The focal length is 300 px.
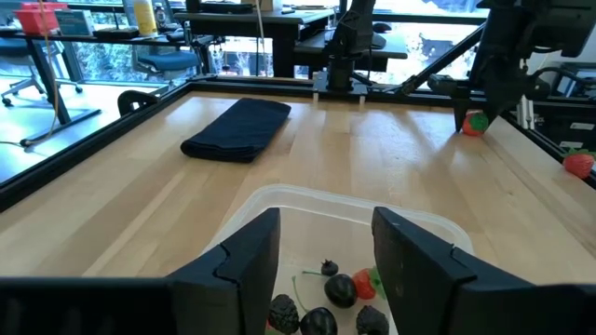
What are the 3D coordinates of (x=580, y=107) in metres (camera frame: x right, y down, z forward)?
(0.626, -0.141, 0.667)

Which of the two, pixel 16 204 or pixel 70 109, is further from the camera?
pixel 70 109

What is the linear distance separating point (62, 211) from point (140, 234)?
0.337 ft

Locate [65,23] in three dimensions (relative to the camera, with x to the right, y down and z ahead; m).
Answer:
(-1.282, -0.800, 1.627)

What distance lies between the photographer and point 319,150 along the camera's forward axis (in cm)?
48.4

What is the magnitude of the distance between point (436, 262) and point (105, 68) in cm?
378.4

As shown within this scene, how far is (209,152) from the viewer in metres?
0.437

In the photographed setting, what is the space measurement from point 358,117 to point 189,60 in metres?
2.329

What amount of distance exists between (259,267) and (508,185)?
0.454 metres

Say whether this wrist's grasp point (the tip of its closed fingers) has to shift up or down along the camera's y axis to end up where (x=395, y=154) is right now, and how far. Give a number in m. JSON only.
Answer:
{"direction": "up", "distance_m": 0.045}

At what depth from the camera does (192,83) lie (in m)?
0.726

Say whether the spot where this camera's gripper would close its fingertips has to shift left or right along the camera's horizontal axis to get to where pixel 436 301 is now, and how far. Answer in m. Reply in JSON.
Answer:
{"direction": "right", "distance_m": 0.018}

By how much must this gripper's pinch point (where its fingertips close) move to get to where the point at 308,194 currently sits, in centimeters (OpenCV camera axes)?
(-0.3, 0.3, 15.6)

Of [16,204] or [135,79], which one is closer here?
[16,204]

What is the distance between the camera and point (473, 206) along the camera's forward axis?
0.371 m

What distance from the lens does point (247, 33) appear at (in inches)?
39.51

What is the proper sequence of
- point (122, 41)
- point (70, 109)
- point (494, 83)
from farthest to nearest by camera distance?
1. point (70, 109)
2. point (122, 41)
3. point (494, 83)

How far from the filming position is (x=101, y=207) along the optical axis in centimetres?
33.6

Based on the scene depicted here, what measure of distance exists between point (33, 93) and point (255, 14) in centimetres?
292.9

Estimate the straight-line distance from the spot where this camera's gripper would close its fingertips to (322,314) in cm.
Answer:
13.7

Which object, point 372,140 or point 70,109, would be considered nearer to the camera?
point 372,140

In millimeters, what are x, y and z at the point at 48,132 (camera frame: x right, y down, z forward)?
(-1767, -264, 2091)

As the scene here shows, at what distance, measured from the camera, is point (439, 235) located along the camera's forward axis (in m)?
0.239

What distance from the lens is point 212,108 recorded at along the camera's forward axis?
24.86 inches

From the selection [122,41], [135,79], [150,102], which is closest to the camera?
[150,102]

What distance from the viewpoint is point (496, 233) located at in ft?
1.080

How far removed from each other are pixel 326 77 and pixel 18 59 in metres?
2.949
